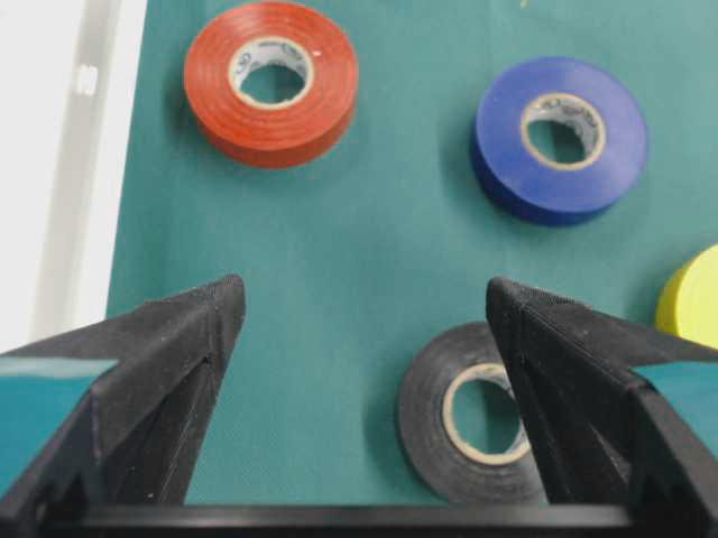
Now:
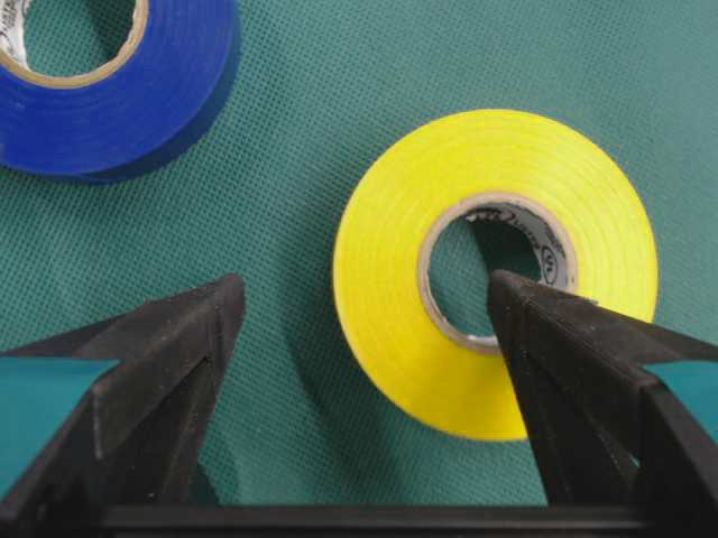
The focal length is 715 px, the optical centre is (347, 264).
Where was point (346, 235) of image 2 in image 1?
[687, 281]
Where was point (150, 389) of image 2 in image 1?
on the gripper
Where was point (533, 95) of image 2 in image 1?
out of view
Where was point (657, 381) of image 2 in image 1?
on the gripper
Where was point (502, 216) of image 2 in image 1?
out of view
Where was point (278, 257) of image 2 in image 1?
[628, 292]
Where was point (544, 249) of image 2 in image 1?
out of view
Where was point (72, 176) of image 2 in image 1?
[545, 211]
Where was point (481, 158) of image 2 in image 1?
out of view
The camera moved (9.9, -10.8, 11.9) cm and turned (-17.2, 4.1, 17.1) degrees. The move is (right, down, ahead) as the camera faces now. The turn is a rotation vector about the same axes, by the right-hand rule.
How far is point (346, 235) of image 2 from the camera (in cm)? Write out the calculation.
Match in image 1: (687, 281)
Lens distortion: small
Corrected for the turn = (687, 281) rotated by (17.2, -4.1, -17.1) degrees = (602, -31)
Disparity in y = -31 − 235 = -266 px
Pixels from centre = -31 − 264 = -295 px
Depth = (focal length × move down − pixels from centre × move ahead) ÷ disparity = (715 × (-10.8) − (-295) × 11.9) ÷ (-266) = (-7722 − (-3510.5)) ÷ (-266) = -4211.5 ÷ (-266) = 15.8 cm
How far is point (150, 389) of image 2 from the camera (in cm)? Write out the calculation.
Match in image 1: it moves with the camera, so can't triangulate
Depth ≈ 11.7 cm
